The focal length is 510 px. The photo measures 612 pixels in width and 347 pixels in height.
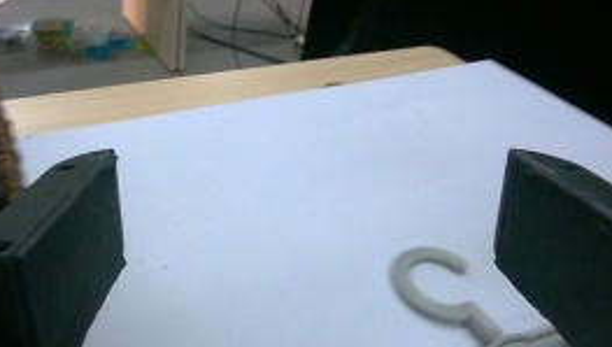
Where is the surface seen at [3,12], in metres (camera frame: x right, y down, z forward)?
(-1.304, -0.691, 2.040)

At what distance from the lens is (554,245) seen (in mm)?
88

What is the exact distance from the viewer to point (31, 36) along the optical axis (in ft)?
6.185

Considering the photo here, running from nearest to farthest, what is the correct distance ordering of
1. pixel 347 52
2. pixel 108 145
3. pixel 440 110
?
pixel 108 145 < pixel 440 110 < pixel 347 52

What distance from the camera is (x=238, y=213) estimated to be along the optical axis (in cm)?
38.1

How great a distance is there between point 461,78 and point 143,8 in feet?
5.565

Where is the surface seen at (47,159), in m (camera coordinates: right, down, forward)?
(-0.204, -0.011, 0.384)

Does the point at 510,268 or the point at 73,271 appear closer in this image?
the point at 73,271

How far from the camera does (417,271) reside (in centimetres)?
36.9

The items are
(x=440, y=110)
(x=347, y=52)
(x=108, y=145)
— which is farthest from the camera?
(x=347, y=52)

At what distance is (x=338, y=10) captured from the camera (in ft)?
5.371

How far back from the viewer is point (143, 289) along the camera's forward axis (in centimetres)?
30.9

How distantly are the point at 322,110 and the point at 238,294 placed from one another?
0.840 feet

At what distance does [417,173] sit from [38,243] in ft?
1.396

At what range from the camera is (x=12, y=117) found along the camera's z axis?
17.57 inches

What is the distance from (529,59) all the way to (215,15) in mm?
1488

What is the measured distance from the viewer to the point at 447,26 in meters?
1.378

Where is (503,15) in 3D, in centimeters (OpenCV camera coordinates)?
(47.5, -38.3, 122.7)

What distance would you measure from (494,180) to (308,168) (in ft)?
0.586

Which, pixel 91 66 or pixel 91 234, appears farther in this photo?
pixel 91 66

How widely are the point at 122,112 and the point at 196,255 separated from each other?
210mm

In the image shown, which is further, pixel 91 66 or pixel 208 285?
pixel 91 66

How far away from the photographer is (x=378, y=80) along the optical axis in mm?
608
